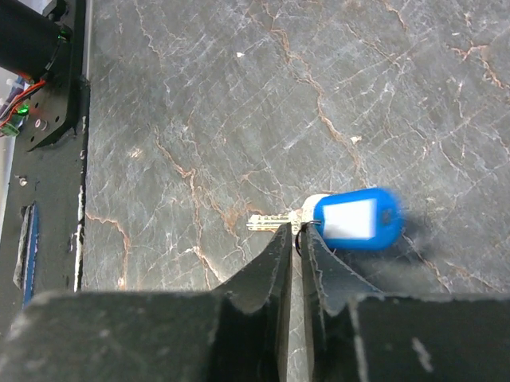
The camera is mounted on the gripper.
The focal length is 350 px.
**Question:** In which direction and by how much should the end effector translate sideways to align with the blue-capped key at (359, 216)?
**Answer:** My estimate is 2.4 centimeters to the right.

